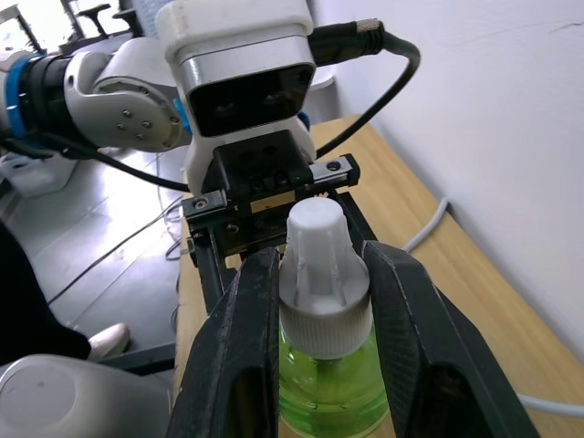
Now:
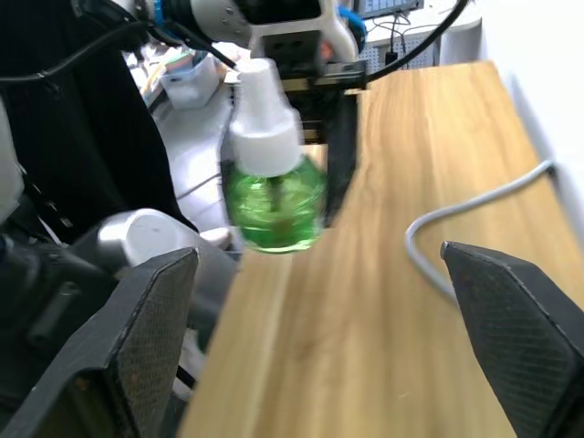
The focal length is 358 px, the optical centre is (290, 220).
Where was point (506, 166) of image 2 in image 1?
[413, 210]
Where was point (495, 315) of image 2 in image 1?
on the gripper
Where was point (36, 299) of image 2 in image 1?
out of view
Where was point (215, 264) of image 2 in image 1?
[133, 394]
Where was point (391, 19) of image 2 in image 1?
hidden
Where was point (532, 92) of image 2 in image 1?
[405, 137]
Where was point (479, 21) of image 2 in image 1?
[332, 79]
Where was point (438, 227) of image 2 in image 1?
hidden
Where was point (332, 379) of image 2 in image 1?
out of view
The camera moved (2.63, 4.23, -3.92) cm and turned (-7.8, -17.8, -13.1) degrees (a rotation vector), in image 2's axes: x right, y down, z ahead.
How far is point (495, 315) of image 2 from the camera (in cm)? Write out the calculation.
In image 1: it moves with the camera, so can't triangulate
Estimated depth ≈ 7.8 cm
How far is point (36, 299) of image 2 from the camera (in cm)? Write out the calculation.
In image 1: out of view, so can't triangulate
Estimated depth ≈ 26.8 cm
